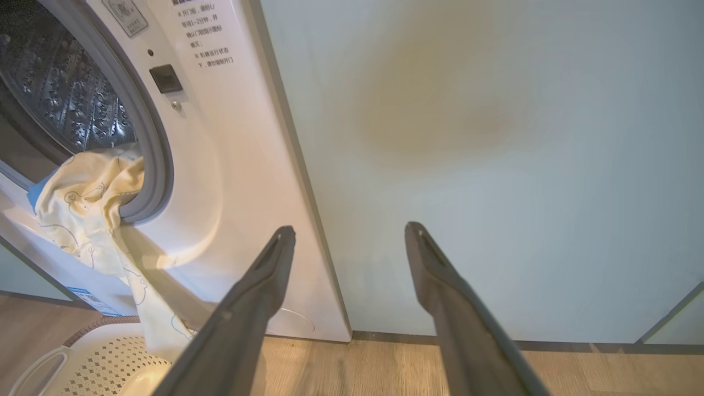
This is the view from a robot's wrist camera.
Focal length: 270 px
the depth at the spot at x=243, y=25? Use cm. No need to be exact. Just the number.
18
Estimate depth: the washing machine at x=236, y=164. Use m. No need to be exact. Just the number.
0.25
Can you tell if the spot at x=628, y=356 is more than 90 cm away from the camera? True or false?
False.
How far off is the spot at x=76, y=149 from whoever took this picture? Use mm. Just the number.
423
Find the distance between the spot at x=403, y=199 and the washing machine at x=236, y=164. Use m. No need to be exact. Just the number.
0.16
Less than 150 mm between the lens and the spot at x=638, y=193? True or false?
False.
